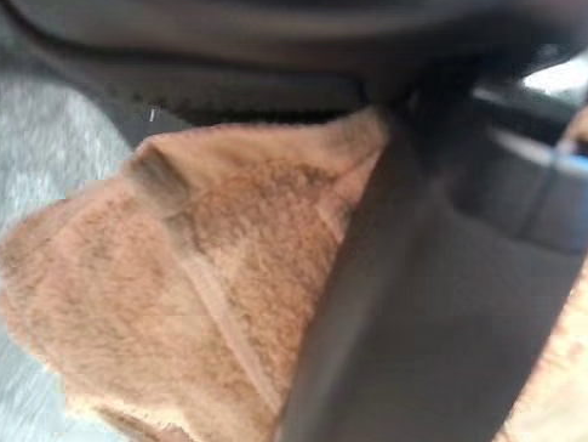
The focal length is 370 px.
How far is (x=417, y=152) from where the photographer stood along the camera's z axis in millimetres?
60

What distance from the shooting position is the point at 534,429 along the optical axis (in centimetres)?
7.3

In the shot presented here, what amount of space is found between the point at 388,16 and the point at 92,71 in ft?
0.296

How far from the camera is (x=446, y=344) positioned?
2.38 inches

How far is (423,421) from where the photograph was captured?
0.067 metres

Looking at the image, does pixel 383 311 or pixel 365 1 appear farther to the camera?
pixel 365 1

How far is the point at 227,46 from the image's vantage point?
13.0 centimetres

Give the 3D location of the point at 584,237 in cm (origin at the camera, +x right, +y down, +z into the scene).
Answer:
(4.5, 0.3, 5.4)

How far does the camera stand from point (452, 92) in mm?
64

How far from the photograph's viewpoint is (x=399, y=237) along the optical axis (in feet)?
0.193

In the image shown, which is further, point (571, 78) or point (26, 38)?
point (26, 38)

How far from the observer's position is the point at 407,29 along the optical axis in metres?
0.115

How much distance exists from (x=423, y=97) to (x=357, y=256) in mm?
85

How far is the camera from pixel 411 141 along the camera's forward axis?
62mm

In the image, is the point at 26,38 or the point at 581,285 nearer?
the point at 581,285

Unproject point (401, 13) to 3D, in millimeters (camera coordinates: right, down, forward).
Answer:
(33, -62, 111)

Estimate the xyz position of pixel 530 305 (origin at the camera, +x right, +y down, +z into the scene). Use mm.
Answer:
(39, 14, 57)

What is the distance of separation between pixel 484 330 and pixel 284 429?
4.5 centimetres

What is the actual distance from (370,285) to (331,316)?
0.012 meters

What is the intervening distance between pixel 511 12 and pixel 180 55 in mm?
109
